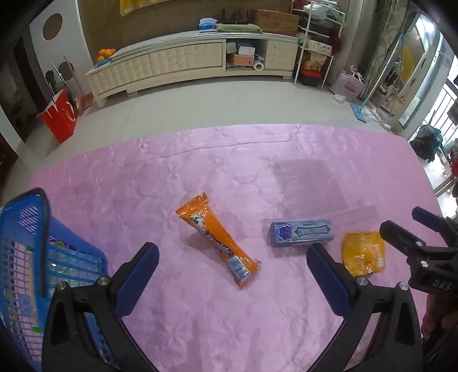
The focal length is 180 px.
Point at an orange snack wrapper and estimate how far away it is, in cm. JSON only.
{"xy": [196, 212], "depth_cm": 18.0}
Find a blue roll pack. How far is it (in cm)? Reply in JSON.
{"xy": [285, 233], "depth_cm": 18.5}
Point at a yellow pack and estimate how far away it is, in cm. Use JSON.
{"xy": [363, 249], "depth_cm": 18.4}
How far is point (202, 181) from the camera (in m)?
0.237
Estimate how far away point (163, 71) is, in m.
1.025
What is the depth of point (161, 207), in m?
0.217
